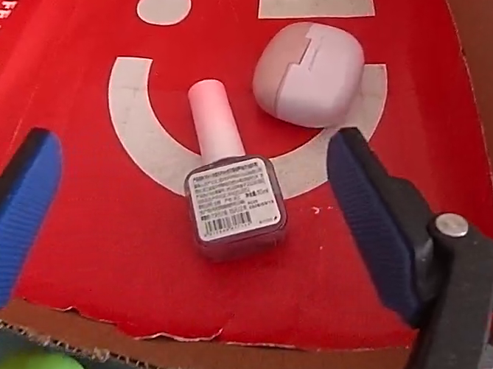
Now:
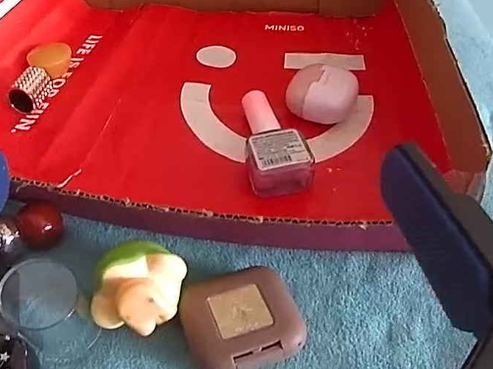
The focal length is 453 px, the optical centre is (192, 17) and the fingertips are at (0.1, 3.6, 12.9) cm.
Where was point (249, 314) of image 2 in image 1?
out of view
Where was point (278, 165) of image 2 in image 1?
[229, 231]
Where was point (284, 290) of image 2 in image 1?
out of view
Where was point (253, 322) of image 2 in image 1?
out of view
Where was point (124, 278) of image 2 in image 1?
out of view
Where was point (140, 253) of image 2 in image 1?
out of view
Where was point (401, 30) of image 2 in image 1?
out of view
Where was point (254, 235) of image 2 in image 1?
[195, 358]
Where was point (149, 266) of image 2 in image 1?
out of view
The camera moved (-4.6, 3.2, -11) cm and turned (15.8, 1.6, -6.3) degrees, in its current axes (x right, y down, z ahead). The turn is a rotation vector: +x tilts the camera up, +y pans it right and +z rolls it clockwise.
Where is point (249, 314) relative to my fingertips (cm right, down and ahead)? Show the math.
Same point in image 1: out of view, so can't triangulate
Estimated depth ≈ 15.7 cm
Right of the camera ≈ 2.3 cm
Down from the camera ≈ 12.3 cm
From the fingertips = (right, down, depth) - fingertips = (2.3, 12.3, 15.7) - (0.1, 3.6, 12.9) = (2.2, 8.7, 2.8) cm
Between the fingers? no
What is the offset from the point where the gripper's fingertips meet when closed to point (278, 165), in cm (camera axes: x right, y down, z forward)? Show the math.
Same point in image 1: (229, 231)
Lens distortion: large, but it mostly cancels out here
With the camera's turn undone = (229, 231) rotated by (-15.8, -1.6, 6.3) degrees = (186, 414)
Disparity in y = 414 - 165 = 249 px
Pixels from centre = 414 - 17 = 397 px
Depth = (focal length * move down - pixels from centre * move ahead) / disparity = (453 * 3.2 - 397 * (-11)) / 249 = (1449.6 - (-4367)) / 249 = 5816.6 / 249 = 23.4 cm
Right of the camera ≈ 4.6 cm
Down from the camera ≈ 8.1 cm
From the fingertips = (right, down, depth) - fingertips = (4.6, 8.1, 23.4) - (0.1, 3.6, 12.9) = (4.5, 4.5, 10.5) cm
Between the fingers? no
